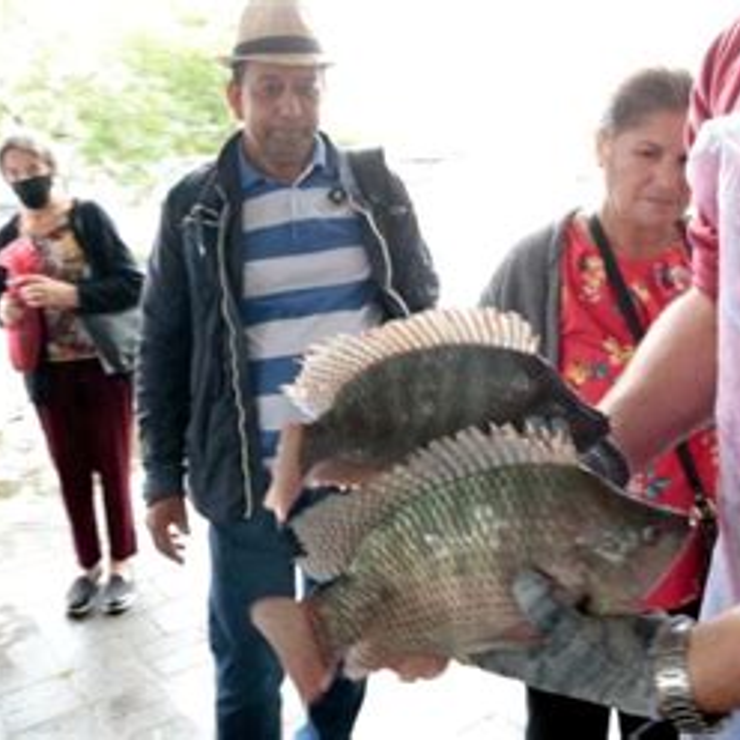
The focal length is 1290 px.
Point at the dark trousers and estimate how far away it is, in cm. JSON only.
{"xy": [91, 452], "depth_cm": 352.2}
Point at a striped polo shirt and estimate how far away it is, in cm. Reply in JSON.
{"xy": [299, 278], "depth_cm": 259.5}
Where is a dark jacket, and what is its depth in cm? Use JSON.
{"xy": [216, 332], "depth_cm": 253.9}
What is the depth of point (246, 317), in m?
2.58
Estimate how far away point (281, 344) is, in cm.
258.6
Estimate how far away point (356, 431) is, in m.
1.50
